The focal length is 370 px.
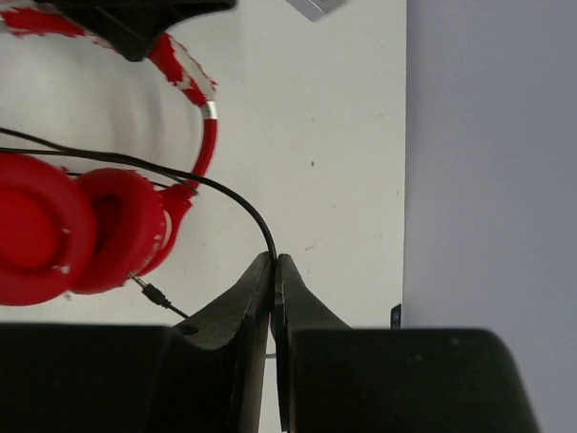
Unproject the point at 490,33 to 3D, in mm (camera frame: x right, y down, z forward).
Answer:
(274, -247, 502)

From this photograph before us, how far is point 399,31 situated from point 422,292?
1.412 feet

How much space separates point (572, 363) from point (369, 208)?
0.345 m

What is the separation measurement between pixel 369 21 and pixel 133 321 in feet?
1.611

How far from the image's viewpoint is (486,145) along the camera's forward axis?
0.531m

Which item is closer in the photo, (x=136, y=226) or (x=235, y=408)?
(x=235, y=408)

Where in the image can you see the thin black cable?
(223, 192)

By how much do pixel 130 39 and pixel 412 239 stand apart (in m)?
0.540

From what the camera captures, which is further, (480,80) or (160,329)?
(480,80)

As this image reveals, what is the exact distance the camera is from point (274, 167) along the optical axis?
0.449 metres

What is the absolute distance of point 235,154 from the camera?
1.353 feet

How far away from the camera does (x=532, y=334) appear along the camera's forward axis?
0.528 m

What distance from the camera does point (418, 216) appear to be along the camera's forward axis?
0.633m

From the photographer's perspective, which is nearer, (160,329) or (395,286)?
(160,329)

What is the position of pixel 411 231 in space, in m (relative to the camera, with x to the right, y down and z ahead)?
(0.214, 0.026, 0.648)

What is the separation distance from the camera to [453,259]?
0.600 metres

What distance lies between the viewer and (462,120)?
552 millimetres

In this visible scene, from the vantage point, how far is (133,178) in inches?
9.68
